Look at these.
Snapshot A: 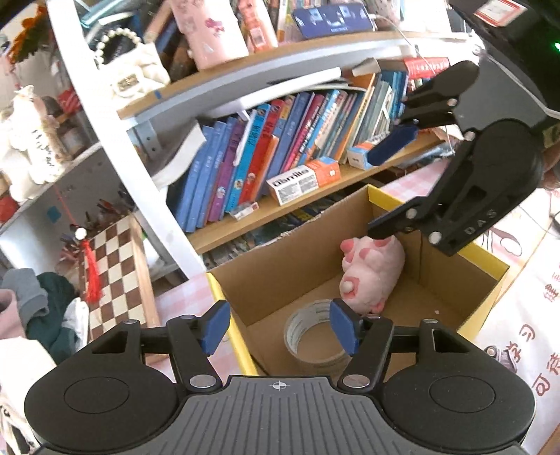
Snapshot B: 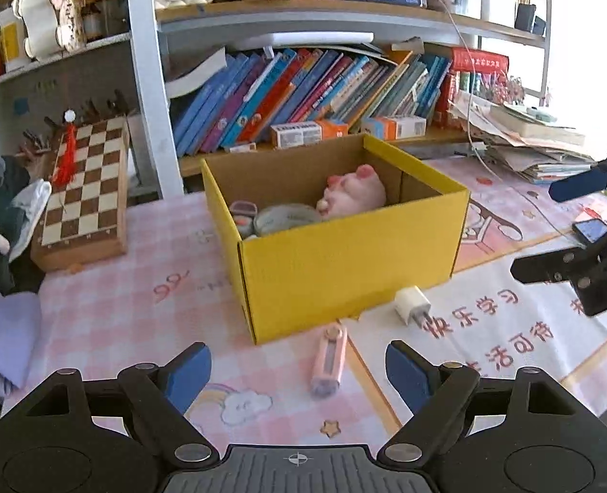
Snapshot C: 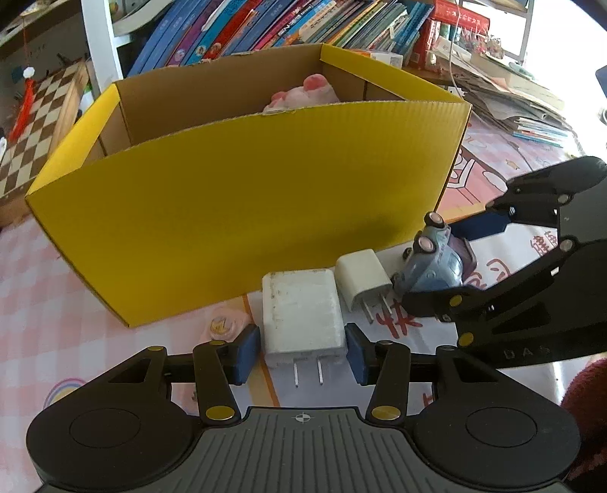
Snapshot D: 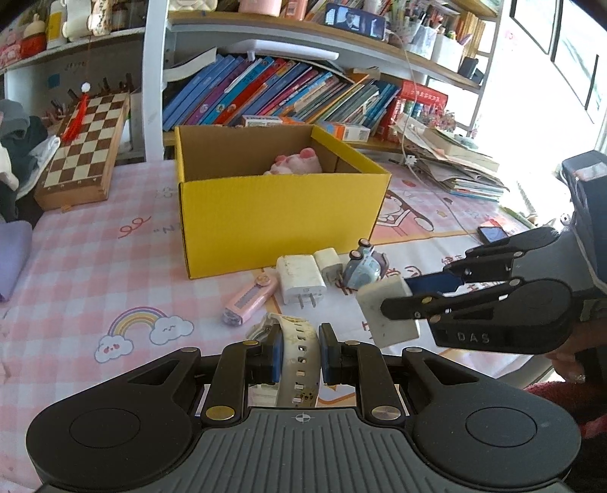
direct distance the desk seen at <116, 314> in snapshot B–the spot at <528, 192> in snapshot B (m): 0.730
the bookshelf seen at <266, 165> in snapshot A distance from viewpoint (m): 0.512
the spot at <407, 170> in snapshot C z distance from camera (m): 0.153
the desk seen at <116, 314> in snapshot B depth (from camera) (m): 0.369
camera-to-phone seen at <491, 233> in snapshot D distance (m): 0.500
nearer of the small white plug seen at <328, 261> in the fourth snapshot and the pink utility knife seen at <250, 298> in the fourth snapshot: pink utility knife
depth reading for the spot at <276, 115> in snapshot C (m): 0.101
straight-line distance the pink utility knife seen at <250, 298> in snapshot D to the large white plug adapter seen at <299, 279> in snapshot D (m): 0.054
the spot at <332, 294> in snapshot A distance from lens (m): 0.362
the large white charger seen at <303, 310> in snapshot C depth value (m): 0.142
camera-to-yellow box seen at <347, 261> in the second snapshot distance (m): 0.317
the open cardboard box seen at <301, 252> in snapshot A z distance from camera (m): 0.331
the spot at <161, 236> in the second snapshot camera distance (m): 0.506
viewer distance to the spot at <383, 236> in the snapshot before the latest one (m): 0.195
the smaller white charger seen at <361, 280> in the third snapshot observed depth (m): 0.164
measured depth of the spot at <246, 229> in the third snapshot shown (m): 0.141
